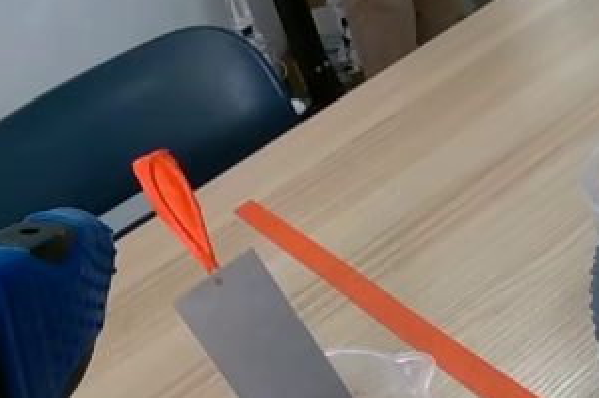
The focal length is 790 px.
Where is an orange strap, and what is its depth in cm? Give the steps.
Location: (157, 171)
Opposite edges: (149, 152), (208, 271)
Span in pixels = √((208 - 149)² + (271 - 152)²) = 133 px
Actual span ≈ 5.6 cm
Distance from the camera = focal length · actual span / span in pixels = 790 · 5.6 / 133 = 33.3 cm
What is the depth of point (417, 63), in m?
0.734
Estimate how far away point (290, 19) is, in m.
2.051
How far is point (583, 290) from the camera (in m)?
0.453
